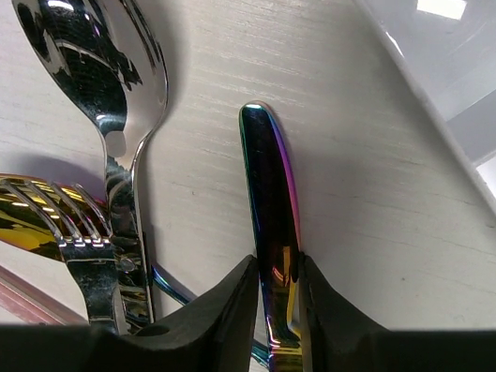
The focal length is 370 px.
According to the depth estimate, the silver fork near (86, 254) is one hundred forty-six millimetres from the camera.
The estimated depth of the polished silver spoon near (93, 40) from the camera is one hundred millimetres.
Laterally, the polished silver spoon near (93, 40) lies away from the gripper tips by forty-nine millimetres left.
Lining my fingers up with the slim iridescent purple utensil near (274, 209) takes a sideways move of one millimetre left.
